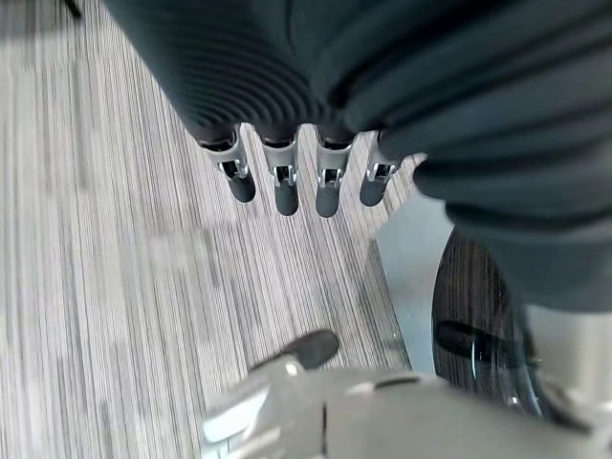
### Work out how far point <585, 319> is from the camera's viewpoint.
82 millimetres

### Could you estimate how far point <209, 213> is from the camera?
614 millimetres

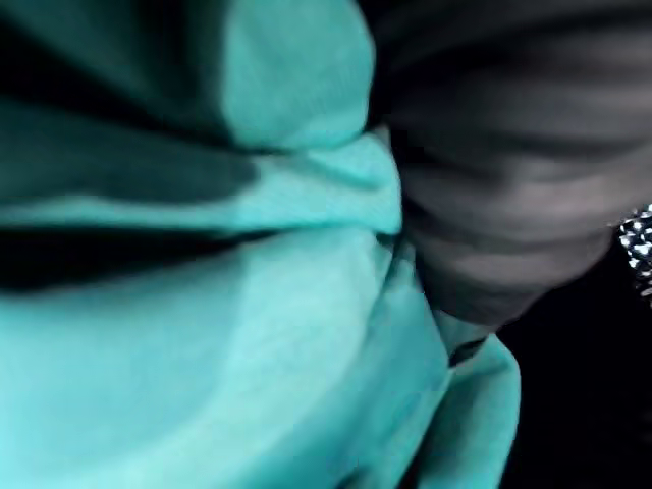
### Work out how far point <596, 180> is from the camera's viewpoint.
70 millimetres

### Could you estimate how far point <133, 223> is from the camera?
44 millimetres

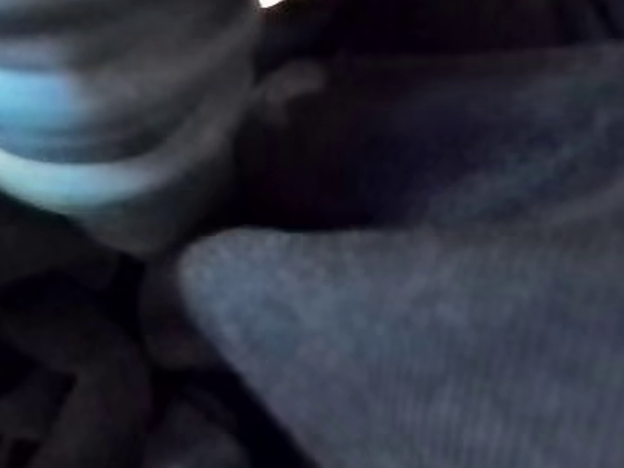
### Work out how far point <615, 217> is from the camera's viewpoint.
61 millimetres

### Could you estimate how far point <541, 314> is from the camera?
61 millimetres

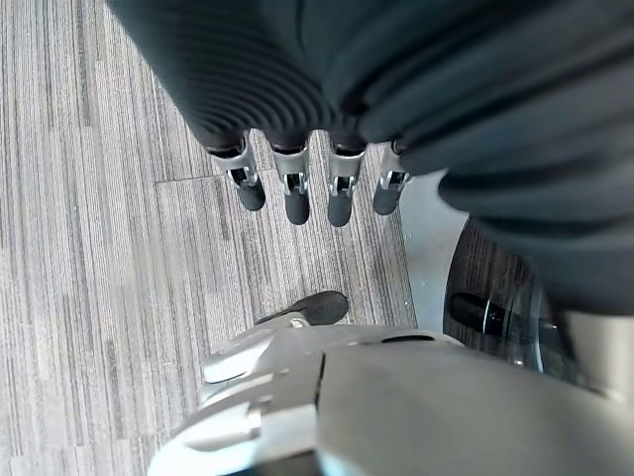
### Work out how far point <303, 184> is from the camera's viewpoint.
158 millimetres

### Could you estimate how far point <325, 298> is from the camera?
550 millimetres

